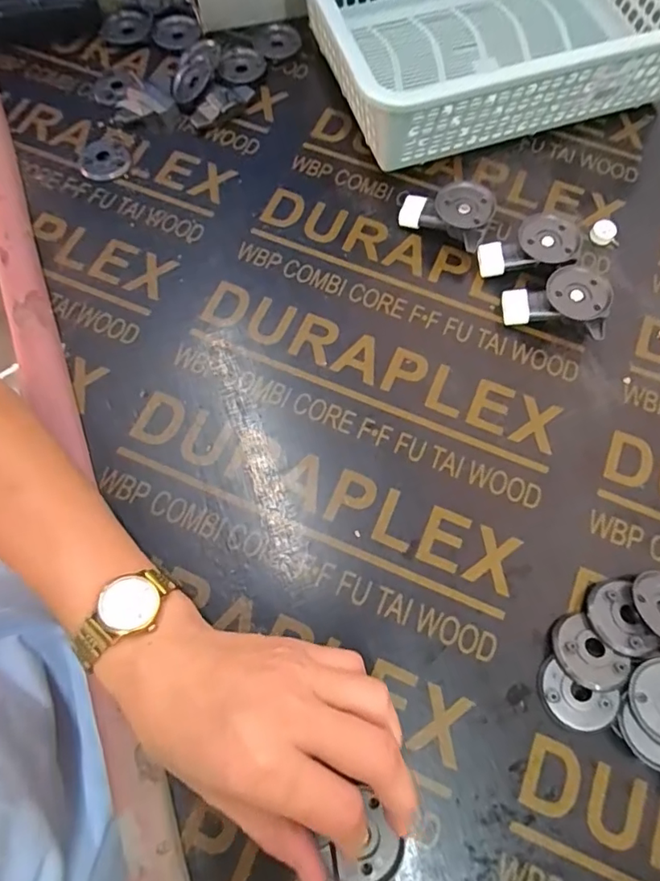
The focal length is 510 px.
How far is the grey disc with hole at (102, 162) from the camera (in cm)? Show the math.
Opposite edges: (79, 160), (131, 160)
True size ~ 4.3 cm
Size in the image = 131 - 79 = 52 px
Distance from the camera = focal length * true size / size in the image = 510 * 4.3 / 52 = 42.2 cm
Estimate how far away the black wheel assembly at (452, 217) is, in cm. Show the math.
Opposite edges: (406, 195), (489, 226)
True size ~ 6.6 cm
Size in the image = sqrt((489 - 406)**2 + (226 - 195)**2) = 89 px
Distance from the camera = focal length * true size / size in the image = 510 * 6.6 / 89 = 37.8 cm
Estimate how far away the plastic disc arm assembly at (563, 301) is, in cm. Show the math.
Opposite edges: (503, 291), (611, 307)
True size ~ 7.7 cm
Size in the image = sqrt((611 - 503)**2 + (307 - 291)**2) = 109 px
Distance from the camera = focal length * true size / size in the image = 510 * 7.7 / 109 = 36.0 cm
